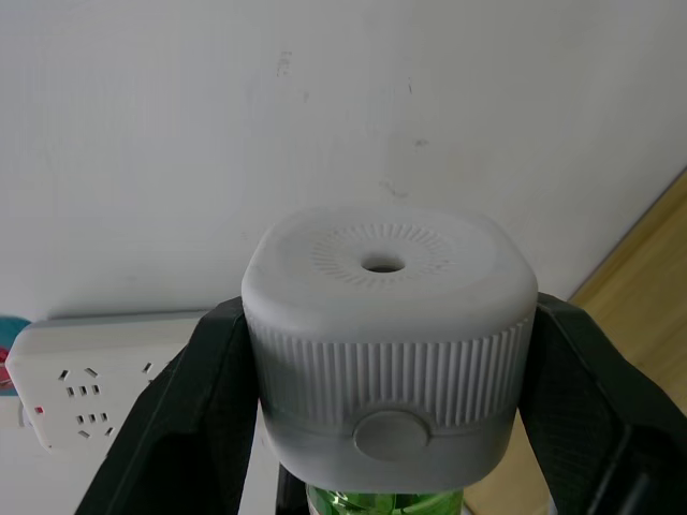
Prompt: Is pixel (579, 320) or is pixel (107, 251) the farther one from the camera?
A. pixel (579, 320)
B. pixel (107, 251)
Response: B. pixel (107, 251)

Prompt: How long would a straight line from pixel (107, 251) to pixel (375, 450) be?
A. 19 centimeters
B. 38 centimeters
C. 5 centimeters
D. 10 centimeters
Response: A. 19 centimeters

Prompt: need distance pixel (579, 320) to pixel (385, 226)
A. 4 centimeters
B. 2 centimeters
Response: A. 4 centimeters

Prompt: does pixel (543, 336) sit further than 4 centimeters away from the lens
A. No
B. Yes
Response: B. Yes

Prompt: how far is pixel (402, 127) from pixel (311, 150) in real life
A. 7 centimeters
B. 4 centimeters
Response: B. 4 centimeters

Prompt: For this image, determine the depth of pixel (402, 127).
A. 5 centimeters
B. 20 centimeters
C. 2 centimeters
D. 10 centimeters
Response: B. 20 centimeters

